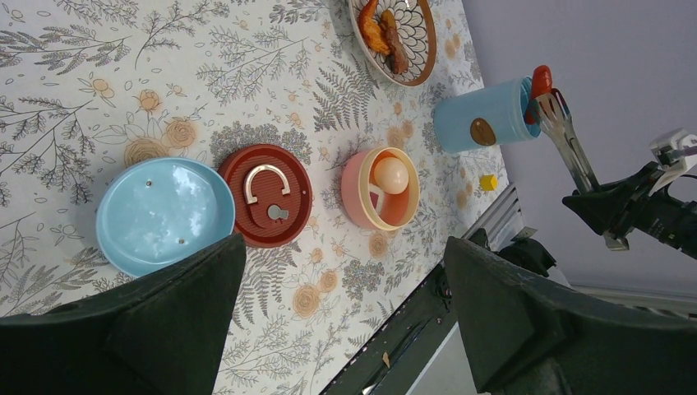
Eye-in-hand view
How far does the red-brown lid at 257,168 sit from the gripper fingertips?
~0.258 m.

find the forward offset of the food at 371,32 from the fingertips along the approach axis
~0.435 m.

Would a move to the left bring the gripper in line with the food at 371,32?
No.

